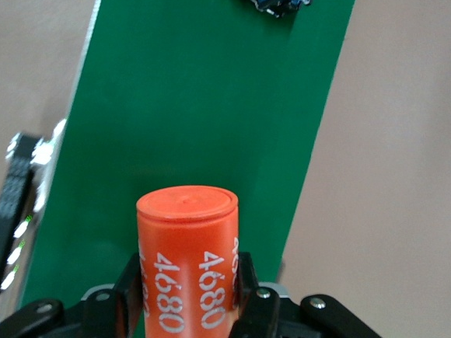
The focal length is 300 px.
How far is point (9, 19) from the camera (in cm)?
19.7
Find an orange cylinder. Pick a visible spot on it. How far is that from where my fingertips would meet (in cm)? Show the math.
Where the fingertips would meet: at (191, 268), depth ≈ 16.4 cm
Orange cylinder: at (187, 223), depth ≈ 11.3 cm
Forward = object depth - fingertip depth = 11.3 - 16.4 = -5.1 cm
Right of the fingertips ≈ 0.1 cm
Down from the fingertips ≈ -3.7 cm
Total distance = √(forward² + right² + down²) = √((-5.1)² + 0.1² + (-3.7)²) = 6.3 cm
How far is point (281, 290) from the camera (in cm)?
16.2
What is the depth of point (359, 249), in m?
0.318
